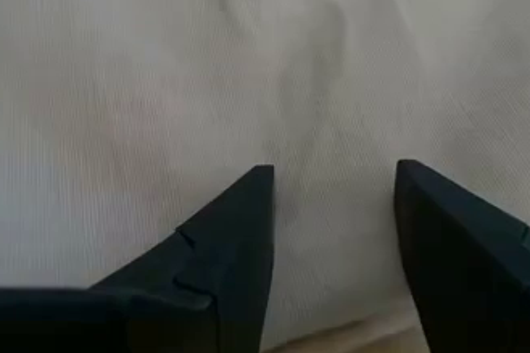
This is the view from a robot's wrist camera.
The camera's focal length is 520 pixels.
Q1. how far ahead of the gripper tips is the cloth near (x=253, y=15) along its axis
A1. 0.036 meters.

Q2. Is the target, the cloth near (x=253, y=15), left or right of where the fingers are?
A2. Left.

